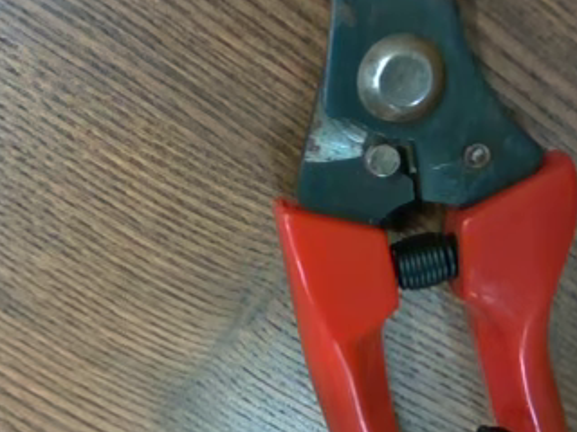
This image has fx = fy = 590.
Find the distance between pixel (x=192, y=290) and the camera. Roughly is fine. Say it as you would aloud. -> Twelve centimetres
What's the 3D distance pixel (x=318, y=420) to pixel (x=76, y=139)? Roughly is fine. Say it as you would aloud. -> Eight centimetres
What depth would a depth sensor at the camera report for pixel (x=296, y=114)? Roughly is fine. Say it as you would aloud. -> Eleven centimetres
